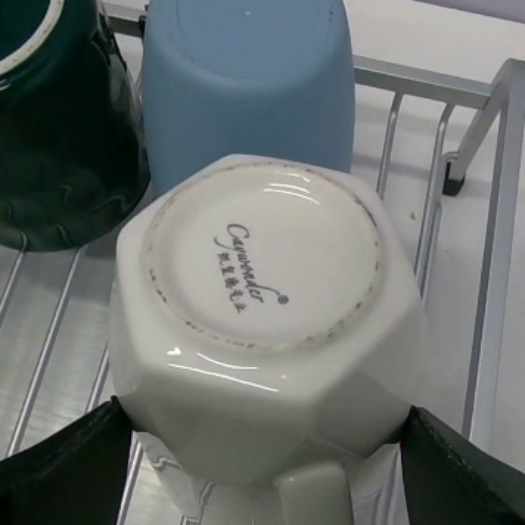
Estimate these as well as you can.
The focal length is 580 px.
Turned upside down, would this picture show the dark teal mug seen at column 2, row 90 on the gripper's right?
yes
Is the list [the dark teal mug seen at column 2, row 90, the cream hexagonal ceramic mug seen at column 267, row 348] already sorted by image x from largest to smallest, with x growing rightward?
no
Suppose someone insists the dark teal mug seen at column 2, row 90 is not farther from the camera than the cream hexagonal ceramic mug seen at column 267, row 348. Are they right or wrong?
wrong
